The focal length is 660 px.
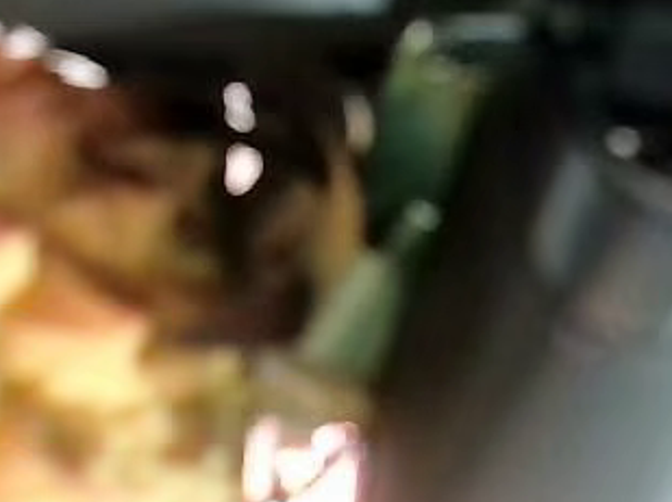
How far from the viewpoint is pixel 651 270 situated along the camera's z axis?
1.87 inches

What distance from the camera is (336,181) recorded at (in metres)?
0.077

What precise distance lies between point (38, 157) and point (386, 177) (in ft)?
0.135

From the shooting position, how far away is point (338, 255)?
0.075 m

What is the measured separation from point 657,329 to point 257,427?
5.0 centimetres

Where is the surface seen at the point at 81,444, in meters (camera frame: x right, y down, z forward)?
(-0.031, 0.024, 0.080)

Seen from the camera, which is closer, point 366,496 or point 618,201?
point 618,201

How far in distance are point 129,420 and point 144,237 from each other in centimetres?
2.2

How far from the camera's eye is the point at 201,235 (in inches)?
3.18

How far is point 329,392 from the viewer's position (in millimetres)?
77

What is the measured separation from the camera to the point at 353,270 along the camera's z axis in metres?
0.073

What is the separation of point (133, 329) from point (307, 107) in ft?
0.106

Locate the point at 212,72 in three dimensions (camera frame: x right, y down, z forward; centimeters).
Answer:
(-1.4, -1.9, 7.4)

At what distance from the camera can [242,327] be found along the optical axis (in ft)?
0.254

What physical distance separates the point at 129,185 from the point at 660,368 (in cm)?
6.0

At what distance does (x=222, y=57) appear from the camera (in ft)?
0.231

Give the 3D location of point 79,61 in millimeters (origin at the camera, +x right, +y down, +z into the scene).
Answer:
(-28, -21, 74)

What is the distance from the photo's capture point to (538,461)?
0.059 meters

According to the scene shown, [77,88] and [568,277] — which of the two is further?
[77,88]

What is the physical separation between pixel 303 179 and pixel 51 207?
0.098 ft

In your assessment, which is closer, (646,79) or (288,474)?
(646,79)
